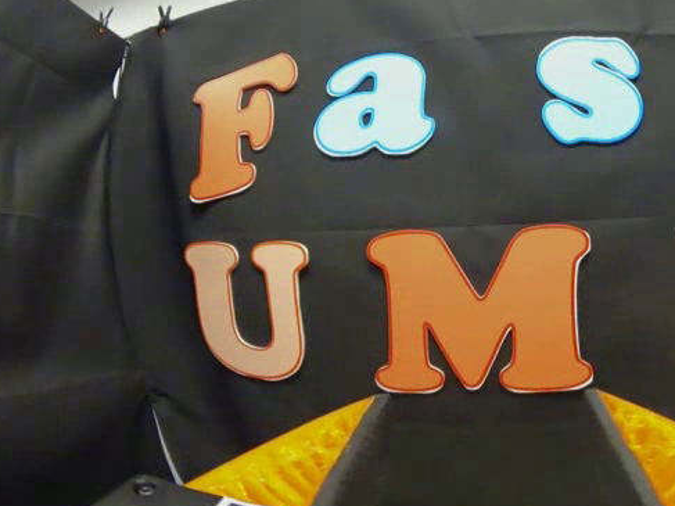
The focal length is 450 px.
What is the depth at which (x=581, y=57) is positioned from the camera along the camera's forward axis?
601 mm

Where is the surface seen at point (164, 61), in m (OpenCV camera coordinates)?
(-0.518, -0.552, 1.054)

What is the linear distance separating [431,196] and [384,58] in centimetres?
33.8

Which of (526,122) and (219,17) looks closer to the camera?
(526,122)

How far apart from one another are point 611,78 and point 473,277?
0.45 metres

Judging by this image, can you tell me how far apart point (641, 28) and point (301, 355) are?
923 millimetres

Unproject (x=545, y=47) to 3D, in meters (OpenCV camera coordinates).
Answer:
(0.342, -0.411, 0.633)

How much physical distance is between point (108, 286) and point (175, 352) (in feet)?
0.79

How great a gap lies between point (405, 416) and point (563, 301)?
33.2 centimetres

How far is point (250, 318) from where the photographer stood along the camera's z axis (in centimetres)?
85.1

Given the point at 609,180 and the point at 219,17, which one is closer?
the point at 609,180

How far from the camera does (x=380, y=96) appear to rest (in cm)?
76.9

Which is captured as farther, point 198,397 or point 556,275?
point 198,397

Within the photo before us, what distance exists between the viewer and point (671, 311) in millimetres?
511

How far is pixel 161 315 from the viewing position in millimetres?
997

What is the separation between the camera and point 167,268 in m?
1.00

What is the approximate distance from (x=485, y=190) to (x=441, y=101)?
0.21 metres

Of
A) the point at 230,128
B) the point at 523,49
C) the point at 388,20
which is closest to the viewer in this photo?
the point at 523,49

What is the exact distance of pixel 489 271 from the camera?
0.63 m

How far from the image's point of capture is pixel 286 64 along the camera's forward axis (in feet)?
2.89

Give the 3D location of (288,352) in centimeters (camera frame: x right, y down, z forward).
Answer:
(-9.8, 20.7, 80.4)

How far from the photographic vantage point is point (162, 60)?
105.7cm

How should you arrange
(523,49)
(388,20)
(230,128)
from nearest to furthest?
1. (523,49)
2. (388,20)
3. (230,128)
